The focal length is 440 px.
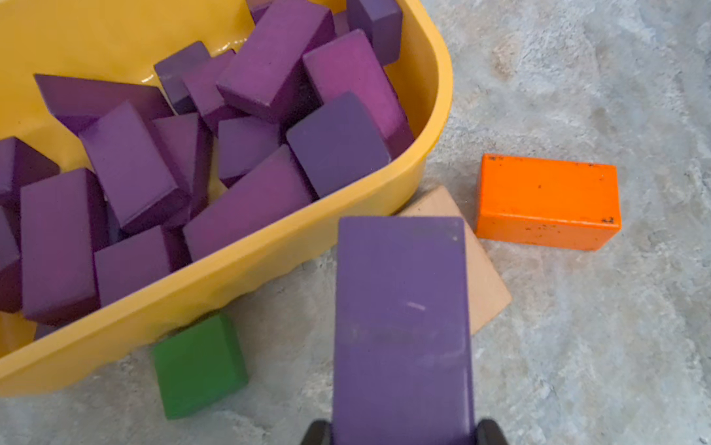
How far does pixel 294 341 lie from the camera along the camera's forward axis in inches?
8.13

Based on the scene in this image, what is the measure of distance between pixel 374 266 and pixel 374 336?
0.01 m

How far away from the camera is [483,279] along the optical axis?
0.20m

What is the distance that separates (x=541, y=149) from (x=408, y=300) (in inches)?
6.22

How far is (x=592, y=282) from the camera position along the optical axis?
0.19m

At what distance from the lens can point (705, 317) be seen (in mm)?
182

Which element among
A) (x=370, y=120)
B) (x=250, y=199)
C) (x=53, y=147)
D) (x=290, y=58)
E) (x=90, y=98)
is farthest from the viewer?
(x=53, y=147)

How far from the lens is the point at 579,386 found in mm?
182

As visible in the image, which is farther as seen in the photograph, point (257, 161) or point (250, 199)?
point (257, 161)

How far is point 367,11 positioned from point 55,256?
16.3 cm

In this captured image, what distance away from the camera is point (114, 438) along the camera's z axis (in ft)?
0.67

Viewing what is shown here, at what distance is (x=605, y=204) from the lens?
17.6 cm

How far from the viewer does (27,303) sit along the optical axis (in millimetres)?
196

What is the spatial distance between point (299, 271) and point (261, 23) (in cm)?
11.3

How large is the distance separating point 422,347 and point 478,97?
0.575 feet

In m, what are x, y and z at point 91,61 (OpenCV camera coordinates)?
(-0.137, -0.080, 0.243)

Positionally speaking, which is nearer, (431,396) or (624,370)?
(431,396)

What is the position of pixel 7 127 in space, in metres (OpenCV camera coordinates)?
(-0.179, -0.048, 0.248)

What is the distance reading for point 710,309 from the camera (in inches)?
7.19

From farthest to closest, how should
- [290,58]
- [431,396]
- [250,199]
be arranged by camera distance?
[290,58] > [250,199] > [431,396]

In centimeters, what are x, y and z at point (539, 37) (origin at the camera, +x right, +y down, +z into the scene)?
(10.9, -10.2, 24.2)

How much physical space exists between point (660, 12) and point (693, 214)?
0.402 ft

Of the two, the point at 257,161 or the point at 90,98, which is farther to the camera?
the point at 90,98
